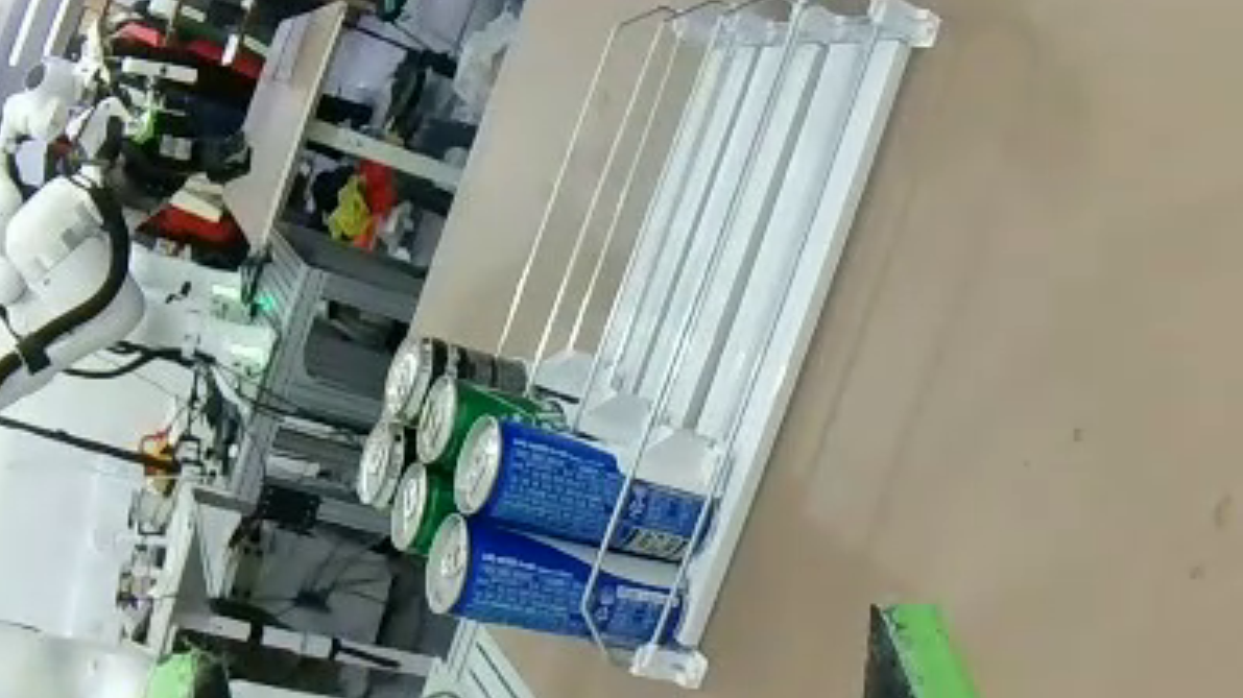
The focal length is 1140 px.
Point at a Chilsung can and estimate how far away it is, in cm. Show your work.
Position in the image: (421, 361)
Edge pixels: (386, 381), (527, 381)
Span in pixels = 527 - 386 = 141 px
True span: about 8.8 cm
Distance = focal length * true span / span in pixels = 1140 * 8.8 / 141 = 71.1 cm
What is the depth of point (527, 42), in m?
1.143
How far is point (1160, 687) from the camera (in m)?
0.353
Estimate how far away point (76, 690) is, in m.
0.991
